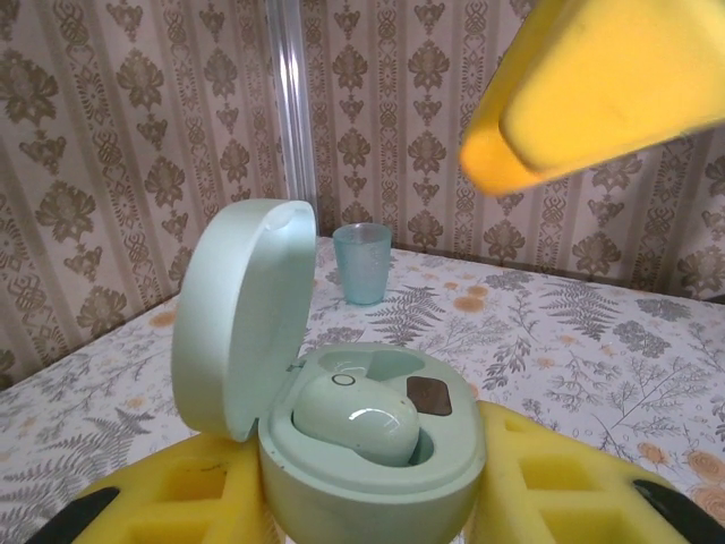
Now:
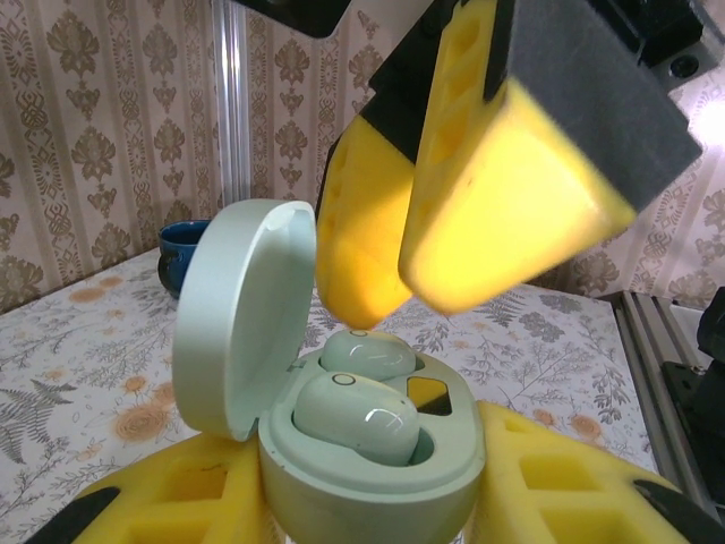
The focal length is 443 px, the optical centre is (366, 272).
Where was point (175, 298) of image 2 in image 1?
hidden
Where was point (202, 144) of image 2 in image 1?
[266, 160]
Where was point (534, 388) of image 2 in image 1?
[636, 415]
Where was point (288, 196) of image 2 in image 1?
[354, 205]
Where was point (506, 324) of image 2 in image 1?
[598, 337]
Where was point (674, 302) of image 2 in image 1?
out of view
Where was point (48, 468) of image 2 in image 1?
hidden
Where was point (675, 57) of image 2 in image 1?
moved
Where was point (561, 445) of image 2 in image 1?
on the gripper
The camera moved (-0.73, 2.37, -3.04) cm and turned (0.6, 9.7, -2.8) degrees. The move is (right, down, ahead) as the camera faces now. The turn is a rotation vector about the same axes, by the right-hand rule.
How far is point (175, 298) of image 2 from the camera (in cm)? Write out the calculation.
Match in image 1: hidden, so can't triangulate
Depth ≈ 57.9 cm
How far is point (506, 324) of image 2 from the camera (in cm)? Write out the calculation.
Match in image 1: (598, 337)
Lens distortion: small
Without the rotation = (598, 337) rotated by (-0.6, -9.7, 2.8) degrees = (507, 346)
Shift in y = 346 - 324 = 22 px
Pixels from centre = 346 - 272 = 74 px
Depth = (focal length · move down - pixels from centre · move ahead) / shift = (443 · 2.37 - 74 · (-3.04)) / 22 = (1049.91 - (-224.96)) / 22 = 1274.87 / 22 = 57.9 cm
